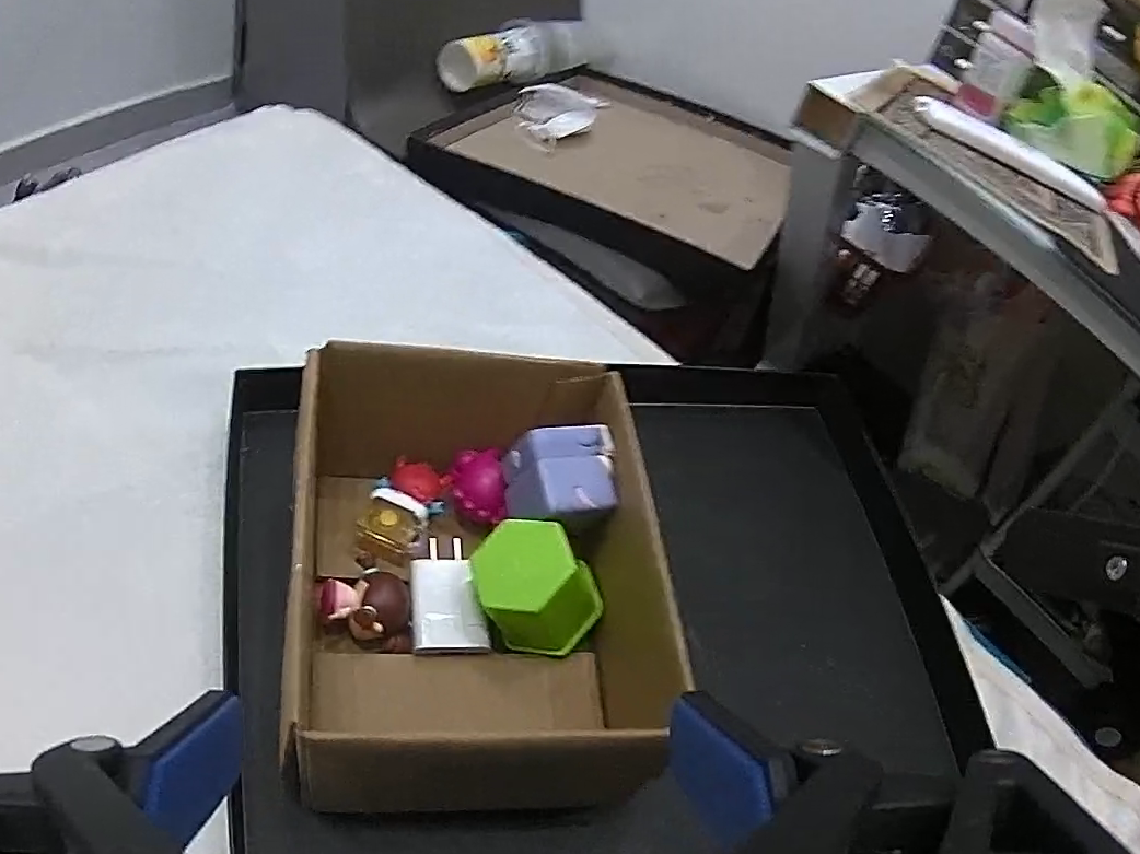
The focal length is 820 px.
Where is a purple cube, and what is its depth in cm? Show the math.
Pixel: (560, 472)
Opposite edges: (507, 480), (614, 476)
Span in pixels = √((614 - 507)² + (480 - 476)²) = 107 px
True span ≈ 5.2 cm
Depth = focal length · true span / span in pixels = 820 · 5.2 / 107 = 39.9 cm
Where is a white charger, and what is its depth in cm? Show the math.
Pixel: (450, 615)
Opposite edges: (448, 559), (452, 653)
Span in pixels = √((452 - 448)² + (653 - 559)²) = 94 px
True span ≈ 4.7 cm
Depth = focal length · true span / span in pixels = 820 · 4.7 / 94 = 41.0 cm
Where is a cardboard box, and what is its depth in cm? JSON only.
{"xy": [349, 755], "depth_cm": 28.6}
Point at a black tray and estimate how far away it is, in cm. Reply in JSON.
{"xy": [774, 568], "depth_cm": 47.4}
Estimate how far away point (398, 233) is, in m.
0.627
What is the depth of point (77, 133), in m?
1.422
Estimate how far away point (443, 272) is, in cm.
60.1
